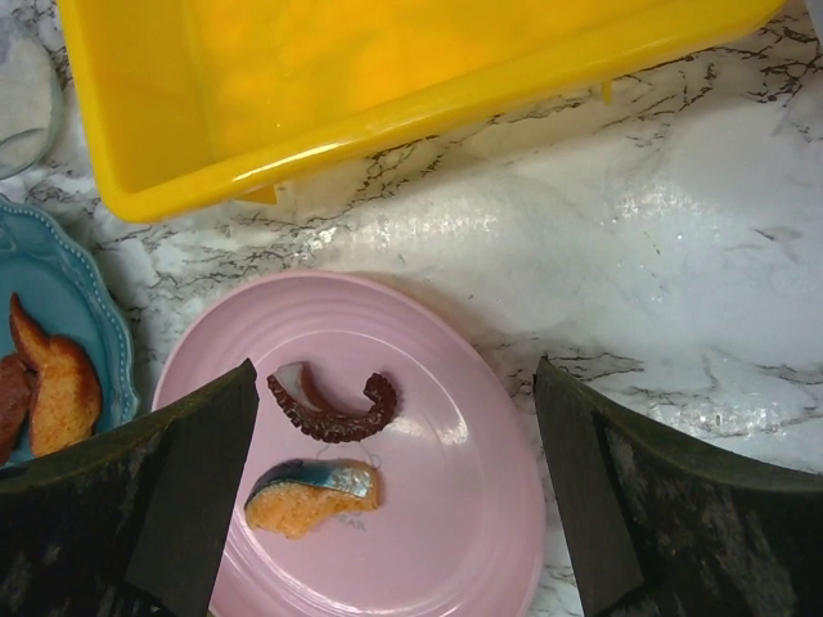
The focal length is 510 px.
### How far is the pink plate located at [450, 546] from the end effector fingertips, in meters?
0.127

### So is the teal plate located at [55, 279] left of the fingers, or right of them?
left

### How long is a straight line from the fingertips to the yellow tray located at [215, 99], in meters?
0.189

